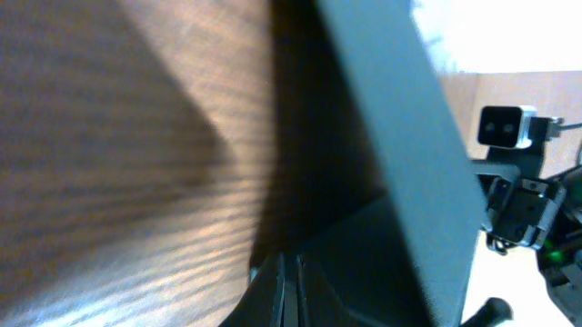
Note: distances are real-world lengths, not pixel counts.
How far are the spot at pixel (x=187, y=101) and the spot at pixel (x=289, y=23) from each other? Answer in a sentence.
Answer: The spot at pixel (x=187, y=101) and the spot at pixel (x=289, y=23) sit about 0.067 meters from each other.
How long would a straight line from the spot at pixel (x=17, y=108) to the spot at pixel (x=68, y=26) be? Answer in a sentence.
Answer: A string stretched from the spot at pixel (x=17, y=108) to the spot at pixel (x=68, y=26) would measure 0.022 meters.
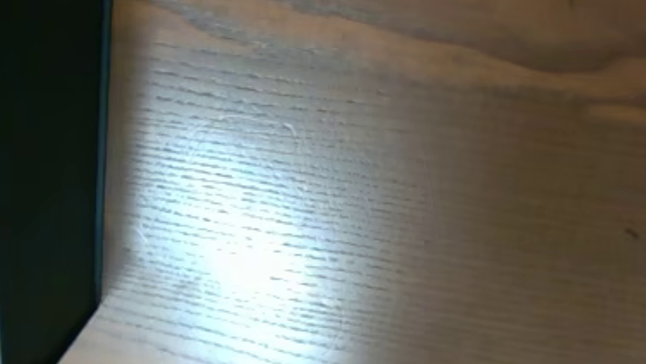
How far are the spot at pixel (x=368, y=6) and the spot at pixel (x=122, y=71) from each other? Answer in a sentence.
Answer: The spot at pixel (x=368, y=6) and the spot at pixel (x=122, y=71) sit about 0.110 meters from each other.
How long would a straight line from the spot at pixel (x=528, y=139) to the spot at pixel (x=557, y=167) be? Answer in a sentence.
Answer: A string stretched from the spot at pixel (x=528, y=139) to the spot at pixel (x=557, y=167) would measure 0.018 meters.
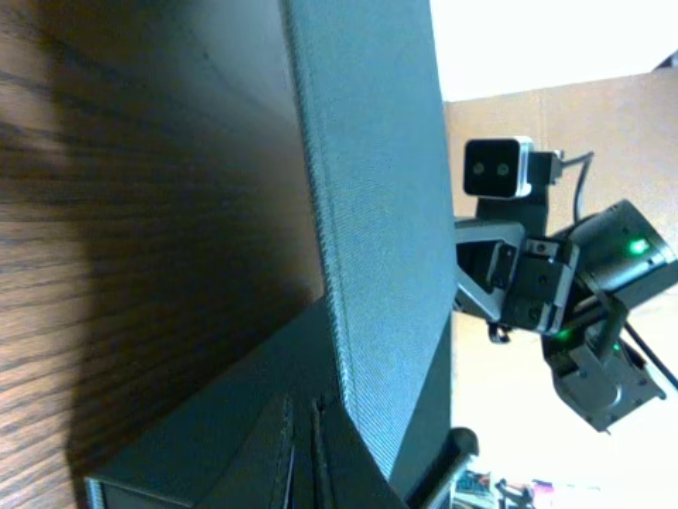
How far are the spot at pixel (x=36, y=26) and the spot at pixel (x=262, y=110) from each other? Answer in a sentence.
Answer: The spot at pixel (x=36, y=26) and the spot at pixel (x=262, y=110) sit about 0.131 meters from each other.
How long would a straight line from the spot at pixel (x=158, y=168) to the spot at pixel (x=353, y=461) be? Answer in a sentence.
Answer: A string stretched from the spot at pixel (x=158, y=168) to the spot at pixel (x=353, y=461) would measure 0.140 meters.
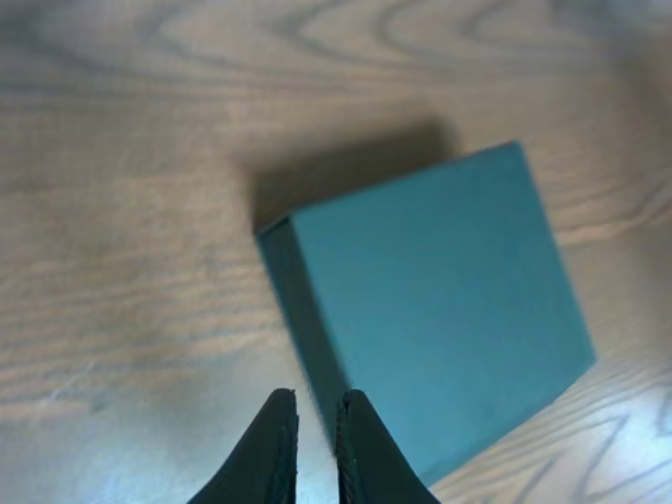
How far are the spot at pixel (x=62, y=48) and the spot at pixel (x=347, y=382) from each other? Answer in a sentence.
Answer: The spot at pixel (x=62, y=48) and the spot at pixel (x=347, y=382) sit about 0.296 meters from each other.
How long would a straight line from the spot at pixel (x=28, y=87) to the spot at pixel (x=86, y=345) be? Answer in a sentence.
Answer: A string stretched from the spot at pixel (x=28, y=87) to the spot at pixel (x=86, y=345) would measure 0.175 meters.
